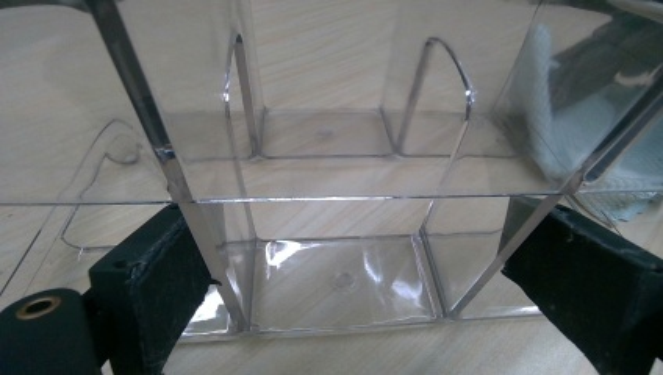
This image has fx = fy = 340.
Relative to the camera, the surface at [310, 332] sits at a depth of 5.3 inches.
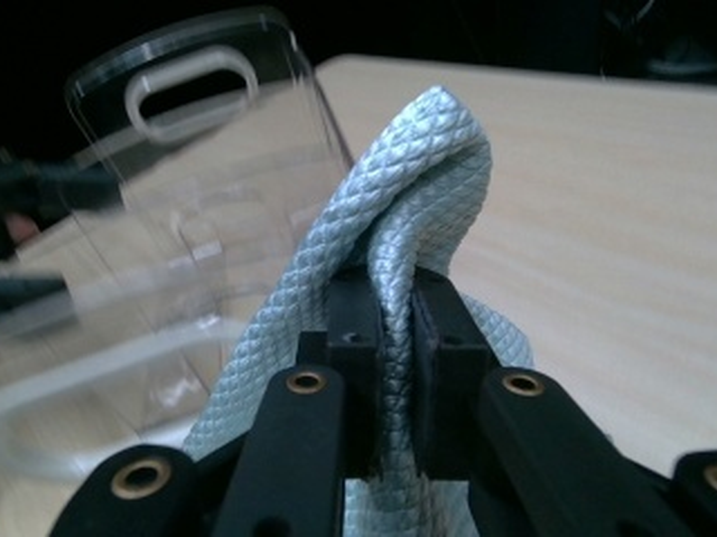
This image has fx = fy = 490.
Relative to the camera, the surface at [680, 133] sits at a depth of 13.9 inches.
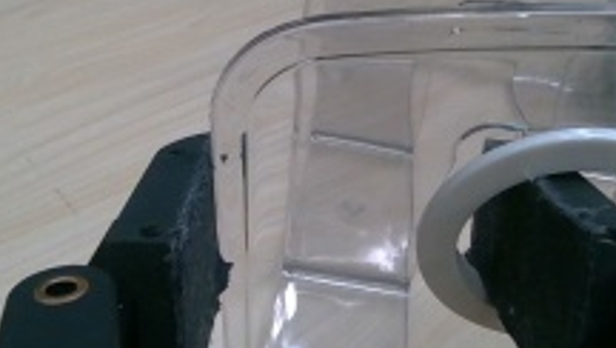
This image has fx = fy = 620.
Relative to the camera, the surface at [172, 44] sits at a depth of 13.8 inches.
